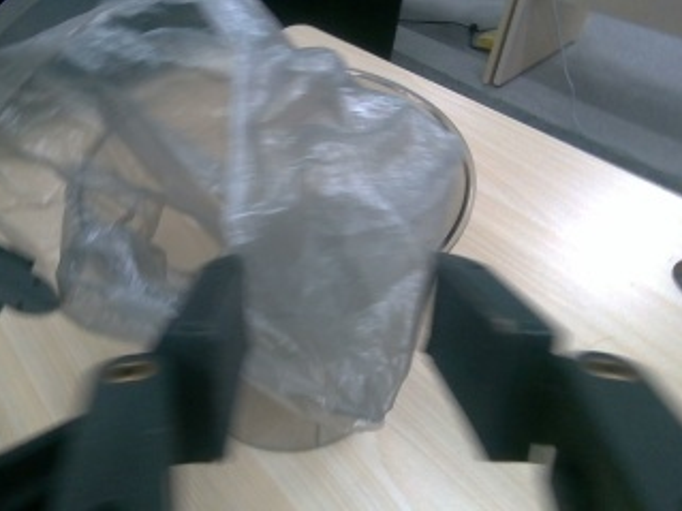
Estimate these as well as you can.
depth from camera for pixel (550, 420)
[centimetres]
7.0 centimetres

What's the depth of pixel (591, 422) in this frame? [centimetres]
6.0 centimetres

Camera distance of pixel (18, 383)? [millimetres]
285 millimetres

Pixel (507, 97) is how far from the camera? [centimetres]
172.2 centimetres

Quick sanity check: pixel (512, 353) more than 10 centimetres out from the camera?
No

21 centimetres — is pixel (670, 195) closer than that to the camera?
No

